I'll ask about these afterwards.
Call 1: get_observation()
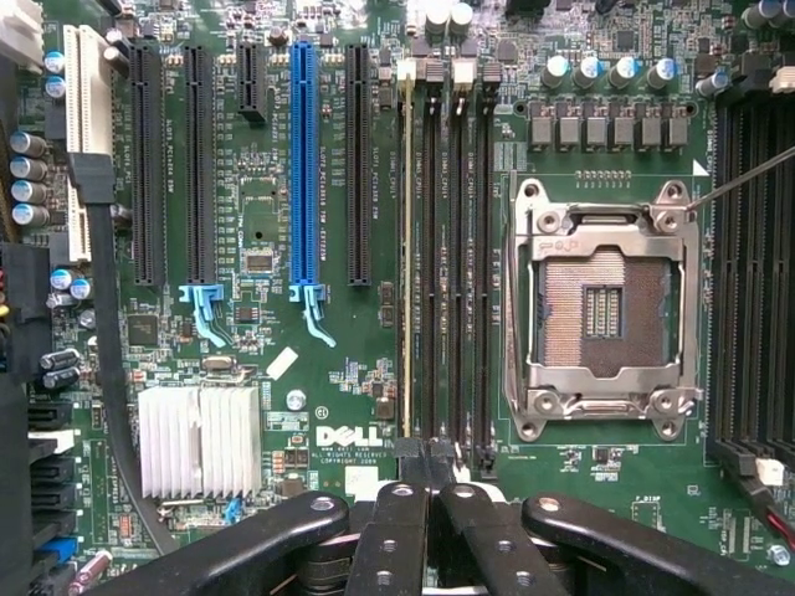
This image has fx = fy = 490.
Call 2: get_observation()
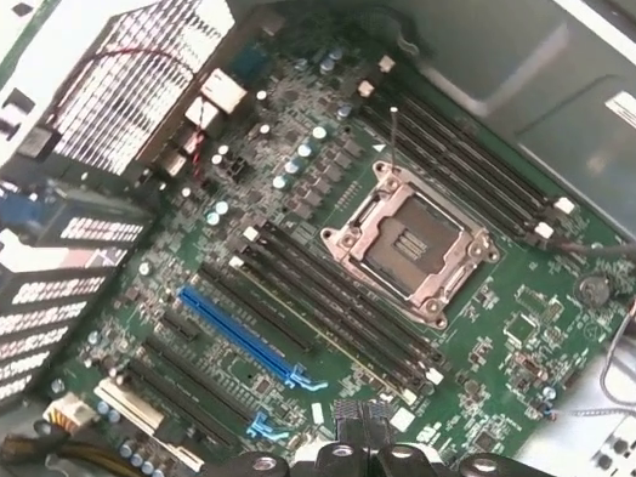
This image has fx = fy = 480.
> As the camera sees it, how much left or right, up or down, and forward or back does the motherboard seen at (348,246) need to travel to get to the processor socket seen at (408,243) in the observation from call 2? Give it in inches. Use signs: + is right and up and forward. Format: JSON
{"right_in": 1.6, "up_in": 0.1, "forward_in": 0.2}
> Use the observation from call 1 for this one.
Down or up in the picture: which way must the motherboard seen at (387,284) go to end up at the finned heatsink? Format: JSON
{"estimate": "down"}
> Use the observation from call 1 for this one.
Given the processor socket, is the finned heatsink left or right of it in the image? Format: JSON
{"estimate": "left"}
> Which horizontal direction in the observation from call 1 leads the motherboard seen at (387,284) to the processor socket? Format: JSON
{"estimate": "right"}
